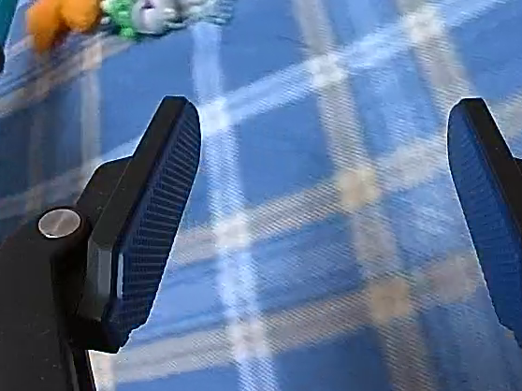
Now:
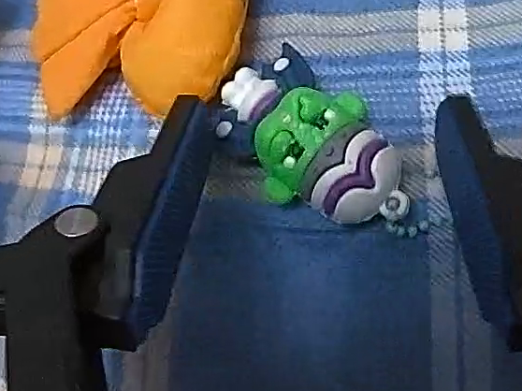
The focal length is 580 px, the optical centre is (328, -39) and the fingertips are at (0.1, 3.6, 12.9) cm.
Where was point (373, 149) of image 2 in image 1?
out of view
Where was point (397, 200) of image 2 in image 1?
[168, 12]
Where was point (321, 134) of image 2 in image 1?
out of view
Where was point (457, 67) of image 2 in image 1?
out of view
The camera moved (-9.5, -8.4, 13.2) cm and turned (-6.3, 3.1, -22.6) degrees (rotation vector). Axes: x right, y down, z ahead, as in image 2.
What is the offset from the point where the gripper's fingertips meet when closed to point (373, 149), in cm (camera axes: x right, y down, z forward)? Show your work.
Same point in image 1: out of view, so can't triangulate
Depth by eye ≈ 11.1 cm
Right of the camera = (x - centre x) × depth / focal length = (373 - 328) × 11.1 / 580 = 0.9 cm
Down from the camera = (y - centre y) × depth / focal length = (149 - (-39)) × 11.1 / 580 = 3.6 cm
Offset = (right, down, depth) - fingertips = (0.9, 3.6, 11.1) - (0.1, 3.6, 12.9) = (0.8, 0.0, -1.8) cm
If I closed now, would that point be between the fingertips? yes
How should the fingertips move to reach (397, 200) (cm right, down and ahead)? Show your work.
Same point in image 1: (168, 12)
Lens distortion: large, but it mostly cancels out here
Without the rotation = (168, 12) rotated by (6.3, -3.1, 22.6) degrees = (139, -123)
Shift in y = -123 - 200 = -323 px
Pixels from centre = -123 - (-39) = -84 px
Depth = (focal length × move down - pixels from centre × move ahead) / shift = (580 × (-8.4) - (-84) × 13.2) / (-323) = (-4872 - (-1108.8)) / (-323) = -3763.2 / (-323) = 11.7 cm
Right of the camera ≈ 1.5 cm
Down from the camera ≈ 5.1 cm
Offset = (right, down, depth) - fingertips = (1.5, 5.1, 11.7) - (0.1, 3.6, 12.9) = (1.4, 1.5, -1.2) cm
If I closed now, would that point be between the fingertips? maybe
